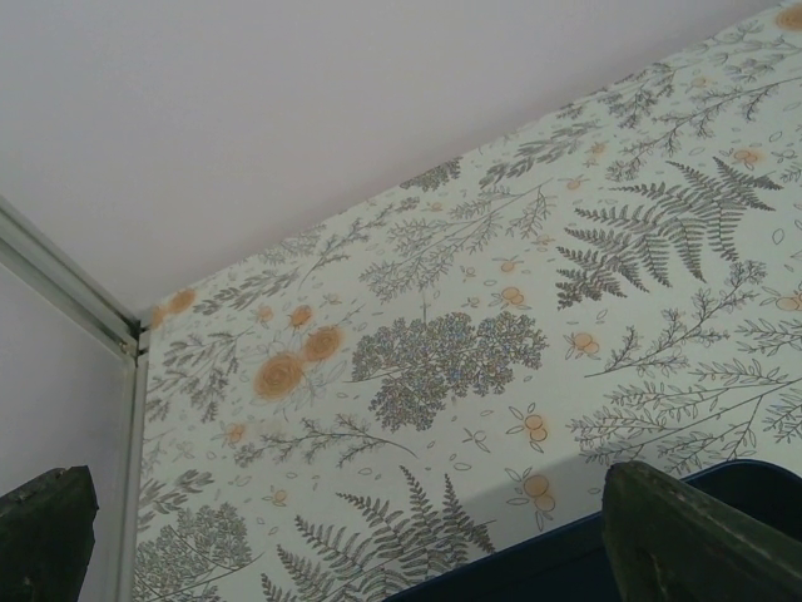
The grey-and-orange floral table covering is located 29.0 cm from the end effector's fingertips.
